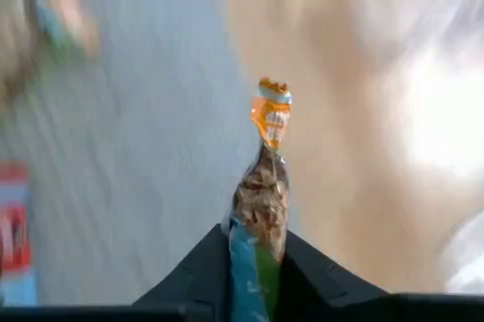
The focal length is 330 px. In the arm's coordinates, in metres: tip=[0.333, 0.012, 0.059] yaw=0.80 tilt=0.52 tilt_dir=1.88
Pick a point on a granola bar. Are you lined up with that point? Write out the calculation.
Granola bar: pixel (262, 194)
Going straight down, the gripper lands at: (201, 227)
Offset right in the picture ≈ -0.008 m, after correcting for the viewing angle (in raw pixels, the point is right of the landing spot)
Offset up in the picture ≈ 0.012 m
Picture right, in the arm's axes = (cos(yaw), sin(yaw)) = (cos(0.80), sin(0.80)) = (0.697, 0.717)
Picture up, in the arm's axes = (-sin(yaw), cos(yaw)) = (-0.717, 0.697)
Move = offset right × picture right + offset up × picture up = -0.008 × (0.697, 0.717) + 0.012 × (-0.717, 0.697) = (-0.014, 0.003) m
Target = tip + move = (0.333, 0.012) + (-0.014, 0.003) = (0.319, 0.015) m
Length of the move = √((-0.014)² + 0.003²) = 0.014 m
Lined up (within 0.02 m)? 0.014 < 0.02, so yes
